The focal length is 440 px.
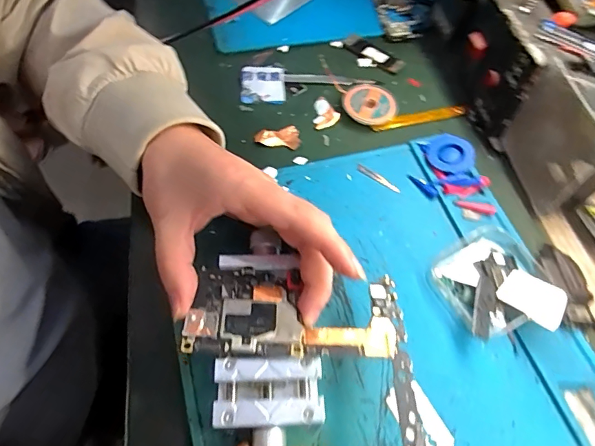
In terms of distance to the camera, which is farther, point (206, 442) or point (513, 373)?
point (513, 373)

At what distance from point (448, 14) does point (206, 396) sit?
14.88 inches

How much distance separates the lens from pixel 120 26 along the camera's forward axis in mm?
324

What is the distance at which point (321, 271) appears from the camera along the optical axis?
24.6cm

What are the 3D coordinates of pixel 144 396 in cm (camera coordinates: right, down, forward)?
(-8.9, 10.0, 25.7)

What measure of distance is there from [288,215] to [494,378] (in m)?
0.164

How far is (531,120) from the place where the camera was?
1.100ft

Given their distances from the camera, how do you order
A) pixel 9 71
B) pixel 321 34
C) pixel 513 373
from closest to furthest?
1. pixel 513 373
2. pixel 9 71
3. pixel 321 34

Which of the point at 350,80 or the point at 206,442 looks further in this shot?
the point at 350,80

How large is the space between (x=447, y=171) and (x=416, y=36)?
0.177 meters

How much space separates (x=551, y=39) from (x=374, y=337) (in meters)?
0.248

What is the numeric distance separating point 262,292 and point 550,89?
24.4 centimetres

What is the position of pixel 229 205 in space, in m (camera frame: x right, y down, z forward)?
(-0.038, -0.010, 0.247)

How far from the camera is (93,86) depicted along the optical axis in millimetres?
303

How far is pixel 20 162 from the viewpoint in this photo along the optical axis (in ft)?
1.201

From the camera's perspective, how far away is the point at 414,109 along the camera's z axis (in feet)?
1.320

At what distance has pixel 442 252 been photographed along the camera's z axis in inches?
12.30

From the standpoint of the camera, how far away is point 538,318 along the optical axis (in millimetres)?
274

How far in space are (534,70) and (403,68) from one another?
0.135 meters

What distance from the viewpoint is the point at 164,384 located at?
0.859 feet

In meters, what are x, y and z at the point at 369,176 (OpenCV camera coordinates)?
(0.057, -0.037, 0.352)

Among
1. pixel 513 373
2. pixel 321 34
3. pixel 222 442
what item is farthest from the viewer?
pixel 321 34
